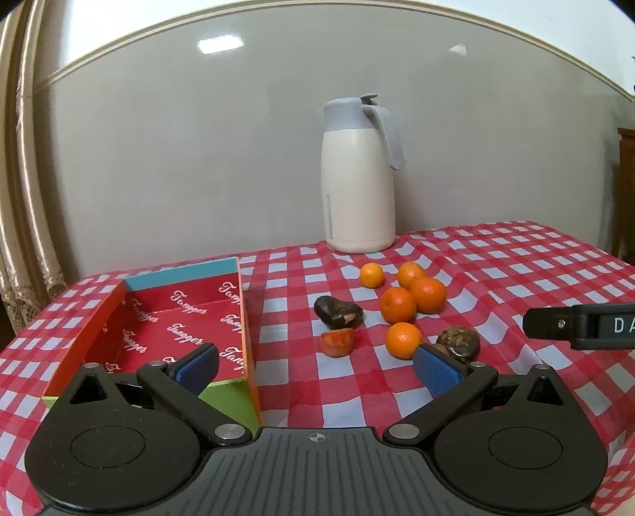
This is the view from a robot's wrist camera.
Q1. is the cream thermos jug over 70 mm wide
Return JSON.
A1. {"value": true}

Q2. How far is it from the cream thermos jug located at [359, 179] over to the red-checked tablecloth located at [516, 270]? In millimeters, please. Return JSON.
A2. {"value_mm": 287}

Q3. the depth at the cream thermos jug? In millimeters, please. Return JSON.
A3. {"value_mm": 454}

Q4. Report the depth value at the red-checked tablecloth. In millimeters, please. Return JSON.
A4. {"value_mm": 380}

